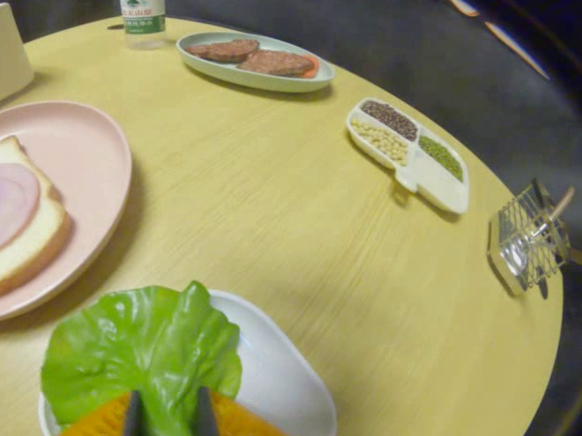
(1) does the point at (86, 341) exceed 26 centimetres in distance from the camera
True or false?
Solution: false
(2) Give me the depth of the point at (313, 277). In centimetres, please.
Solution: 20.3 centimetres
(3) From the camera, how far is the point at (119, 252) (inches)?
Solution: 6.6 inches
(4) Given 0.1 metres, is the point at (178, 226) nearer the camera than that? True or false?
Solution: false
